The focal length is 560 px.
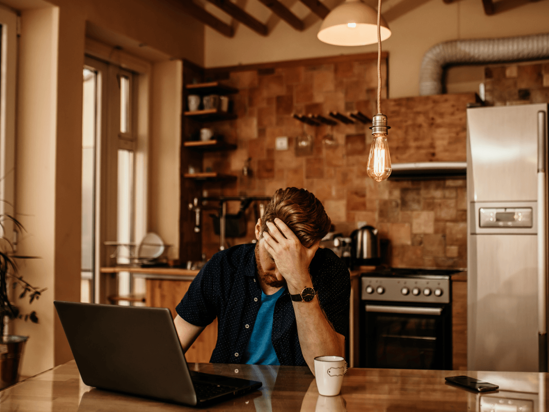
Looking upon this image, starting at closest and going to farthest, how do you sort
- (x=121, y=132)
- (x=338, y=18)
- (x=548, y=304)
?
1. (x=338, y=18)
2. (x=548, y=304)
3. (x=121, y=132)

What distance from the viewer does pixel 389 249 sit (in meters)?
4.04

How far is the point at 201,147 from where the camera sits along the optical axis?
4492mm

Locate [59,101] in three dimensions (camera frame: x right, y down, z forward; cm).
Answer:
(-121, -59, 316)

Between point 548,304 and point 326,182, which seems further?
point 326,182

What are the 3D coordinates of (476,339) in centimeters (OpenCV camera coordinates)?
(112, 74, 307)

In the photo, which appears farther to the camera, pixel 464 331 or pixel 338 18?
pixel 464 331

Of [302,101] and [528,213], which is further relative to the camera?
[302,101]

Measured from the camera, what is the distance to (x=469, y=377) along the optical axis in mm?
1377

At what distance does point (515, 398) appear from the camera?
1200 millimetres

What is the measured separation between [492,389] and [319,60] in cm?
339

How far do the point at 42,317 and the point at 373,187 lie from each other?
236 centimetres

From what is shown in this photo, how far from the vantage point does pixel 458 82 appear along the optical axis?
12.9 feet

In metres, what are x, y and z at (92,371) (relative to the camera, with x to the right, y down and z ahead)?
(-0.42, 0.38, 1.31)

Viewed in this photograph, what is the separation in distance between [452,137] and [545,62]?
2.71 ft

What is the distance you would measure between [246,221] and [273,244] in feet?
9.39

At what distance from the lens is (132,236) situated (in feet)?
14.0

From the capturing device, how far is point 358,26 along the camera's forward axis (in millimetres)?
2544

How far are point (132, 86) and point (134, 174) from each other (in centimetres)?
68

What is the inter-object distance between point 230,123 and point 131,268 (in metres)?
1.48

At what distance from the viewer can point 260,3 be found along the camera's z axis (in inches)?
178

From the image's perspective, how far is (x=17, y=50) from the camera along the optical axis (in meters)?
3.22

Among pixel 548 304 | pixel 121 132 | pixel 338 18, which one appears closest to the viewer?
pixel 338 18
